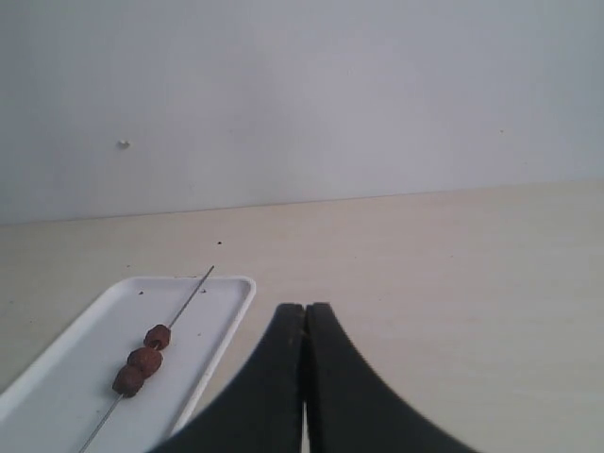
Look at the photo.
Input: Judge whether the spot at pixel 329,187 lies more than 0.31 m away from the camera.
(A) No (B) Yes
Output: (B) Yes
